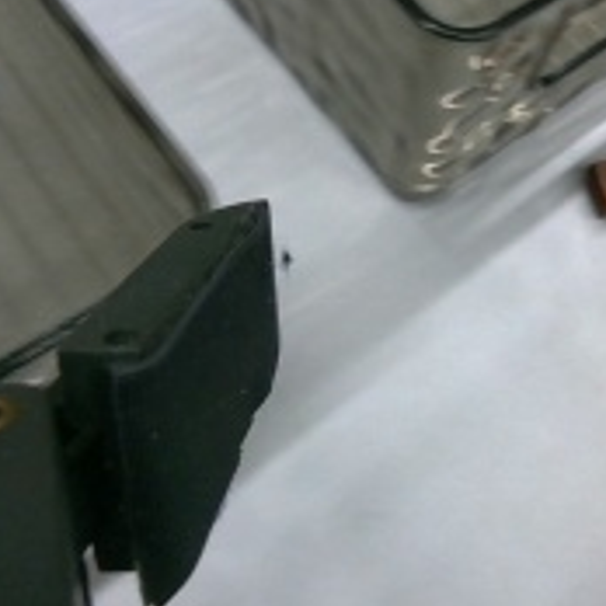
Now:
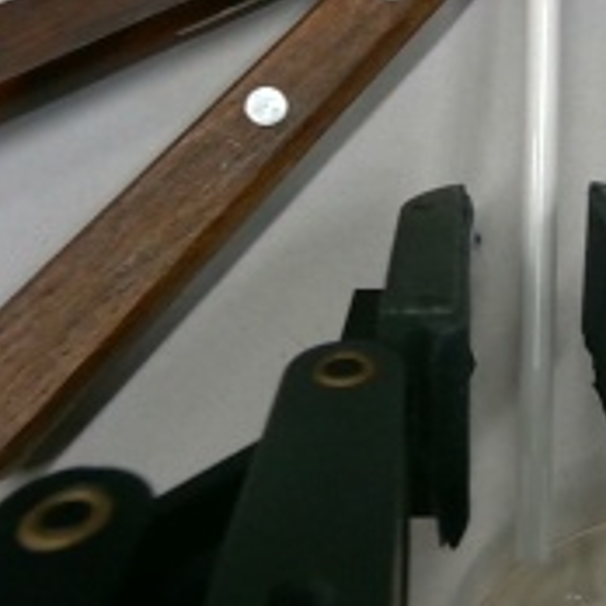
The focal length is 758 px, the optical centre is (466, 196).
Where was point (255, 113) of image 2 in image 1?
out of view
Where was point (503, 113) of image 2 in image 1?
out of view
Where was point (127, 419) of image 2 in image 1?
out of view
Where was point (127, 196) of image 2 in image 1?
out of view
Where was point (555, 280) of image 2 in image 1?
out of view
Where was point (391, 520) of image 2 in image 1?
on the gripper
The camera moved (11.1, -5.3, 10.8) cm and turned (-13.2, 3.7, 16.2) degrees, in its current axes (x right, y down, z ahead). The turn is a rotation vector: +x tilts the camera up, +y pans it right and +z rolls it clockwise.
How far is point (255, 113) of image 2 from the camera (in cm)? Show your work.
In image 1: out of view, so can't triangulate
Depth ~ 10.9 cm
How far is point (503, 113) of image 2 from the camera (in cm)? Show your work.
In image 1: out of view, so can't triangulate
Depth ~ 12.6 cm
